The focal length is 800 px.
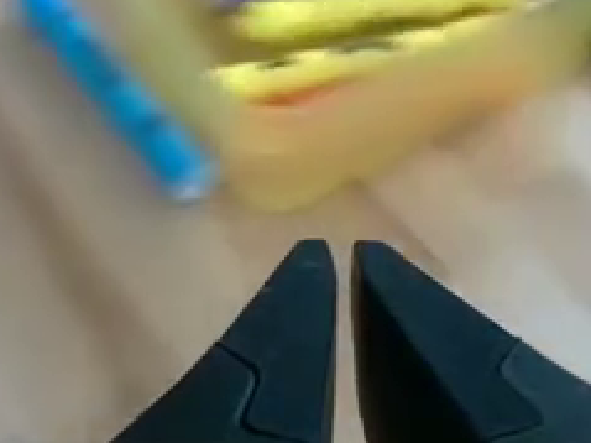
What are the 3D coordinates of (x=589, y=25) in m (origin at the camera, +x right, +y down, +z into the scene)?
(0.109, -0.073, 0.296)

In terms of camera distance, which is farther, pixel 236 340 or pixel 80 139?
pixel 80 139

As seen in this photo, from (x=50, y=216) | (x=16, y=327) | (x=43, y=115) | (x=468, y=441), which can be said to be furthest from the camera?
(x=43, y=115)

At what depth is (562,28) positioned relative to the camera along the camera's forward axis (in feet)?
0.930

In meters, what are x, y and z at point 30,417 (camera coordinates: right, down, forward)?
(-0.077, 0.056, 0.239)

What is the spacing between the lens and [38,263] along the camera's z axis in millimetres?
266

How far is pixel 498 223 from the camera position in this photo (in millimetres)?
290

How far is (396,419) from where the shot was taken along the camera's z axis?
0.280ft

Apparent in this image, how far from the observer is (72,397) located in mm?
243

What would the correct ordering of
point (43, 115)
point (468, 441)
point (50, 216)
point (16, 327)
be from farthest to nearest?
point (43, 115), point (50, 216), point (16, 327), point (468, 441)

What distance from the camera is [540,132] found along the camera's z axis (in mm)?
314

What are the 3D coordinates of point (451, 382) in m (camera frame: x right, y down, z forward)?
(0.013, 0.013, 0.070)

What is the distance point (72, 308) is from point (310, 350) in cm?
19.7

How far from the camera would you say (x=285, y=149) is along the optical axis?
0.245 meters

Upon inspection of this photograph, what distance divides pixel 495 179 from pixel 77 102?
6.29 inches

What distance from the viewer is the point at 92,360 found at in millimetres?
250

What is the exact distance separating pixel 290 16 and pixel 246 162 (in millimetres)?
90

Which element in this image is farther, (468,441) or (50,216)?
(50,216)

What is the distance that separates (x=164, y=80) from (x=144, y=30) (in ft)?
0.064

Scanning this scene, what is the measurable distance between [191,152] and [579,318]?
14.1 cm

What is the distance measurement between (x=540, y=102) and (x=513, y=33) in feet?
0.211

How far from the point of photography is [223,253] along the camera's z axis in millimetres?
274

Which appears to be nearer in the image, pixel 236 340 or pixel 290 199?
pixel 236 340
